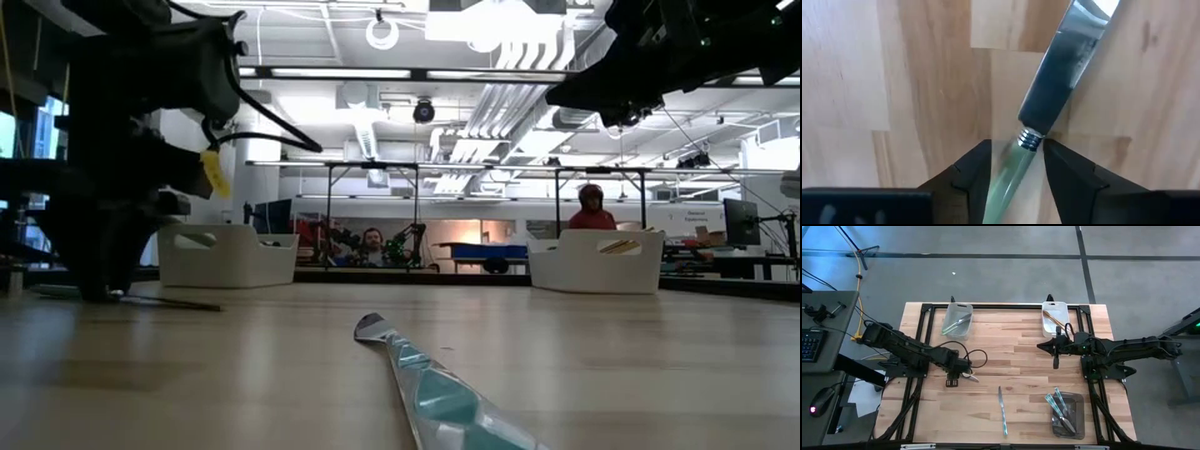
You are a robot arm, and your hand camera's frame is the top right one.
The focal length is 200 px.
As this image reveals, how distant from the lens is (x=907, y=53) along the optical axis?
3.95 inches

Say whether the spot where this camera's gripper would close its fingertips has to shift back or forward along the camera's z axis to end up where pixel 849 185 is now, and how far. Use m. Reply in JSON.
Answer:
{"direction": "forward", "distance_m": 0.018}

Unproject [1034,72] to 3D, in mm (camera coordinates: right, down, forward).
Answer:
(16, -21, 101)

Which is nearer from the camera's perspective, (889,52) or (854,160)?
(889,52)

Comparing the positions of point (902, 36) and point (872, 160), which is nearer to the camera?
point (902, 36)

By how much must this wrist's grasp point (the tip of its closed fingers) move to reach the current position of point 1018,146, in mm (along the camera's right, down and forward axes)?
(-1, -1, 1)

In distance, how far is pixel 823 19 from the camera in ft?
0.32

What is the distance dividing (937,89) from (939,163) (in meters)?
0.04

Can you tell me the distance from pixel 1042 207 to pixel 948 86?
0.305ft

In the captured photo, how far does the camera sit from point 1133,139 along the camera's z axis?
0.360ft

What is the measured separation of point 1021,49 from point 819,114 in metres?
0.12

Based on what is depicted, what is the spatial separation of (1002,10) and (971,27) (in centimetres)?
1.6

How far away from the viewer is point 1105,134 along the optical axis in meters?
0.11

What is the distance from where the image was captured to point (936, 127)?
4.42 inches

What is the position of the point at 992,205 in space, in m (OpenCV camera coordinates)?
(-0.006, 0.056, 0.123)

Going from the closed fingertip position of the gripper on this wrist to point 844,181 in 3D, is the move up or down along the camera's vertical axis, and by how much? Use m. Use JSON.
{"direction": "down", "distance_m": 0.024}

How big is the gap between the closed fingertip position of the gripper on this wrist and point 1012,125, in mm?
13

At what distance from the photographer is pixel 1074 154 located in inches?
3.32

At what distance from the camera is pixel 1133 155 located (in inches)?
4.43

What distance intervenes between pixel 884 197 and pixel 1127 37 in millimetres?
111

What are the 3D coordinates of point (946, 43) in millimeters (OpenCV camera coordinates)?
(-27, -34, 98)

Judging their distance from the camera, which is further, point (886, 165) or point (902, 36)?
point (886, 165)

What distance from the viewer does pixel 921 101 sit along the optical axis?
0.354ft

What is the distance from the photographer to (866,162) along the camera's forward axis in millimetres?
121

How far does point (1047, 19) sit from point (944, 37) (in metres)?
0.05
